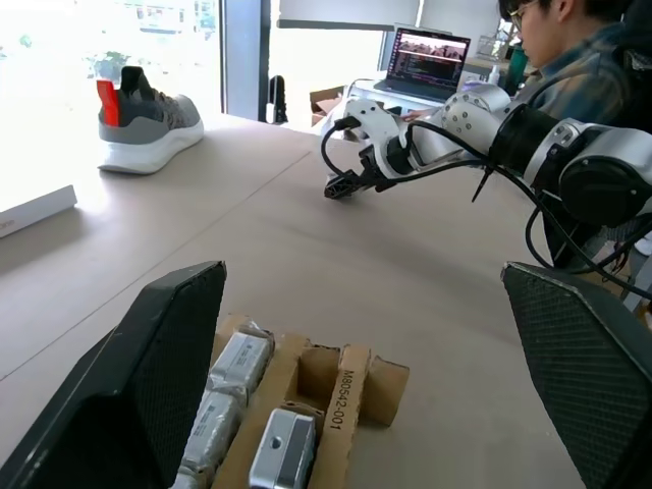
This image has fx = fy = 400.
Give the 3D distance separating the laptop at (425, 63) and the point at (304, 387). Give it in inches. About 61.8 inches.
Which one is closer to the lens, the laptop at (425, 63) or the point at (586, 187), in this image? The point at (586, 187).
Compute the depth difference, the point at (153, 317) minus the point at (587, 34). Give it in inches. About -29.2 inches.
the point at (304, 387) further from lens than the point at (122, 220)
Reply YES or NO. NO.
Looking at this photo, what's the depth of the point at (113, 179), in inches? About 20.6 inches.
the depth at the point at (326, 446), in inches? About 8.3 inches.
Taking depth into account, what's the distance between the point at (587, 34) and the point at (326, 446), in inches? About 38.0 inches.
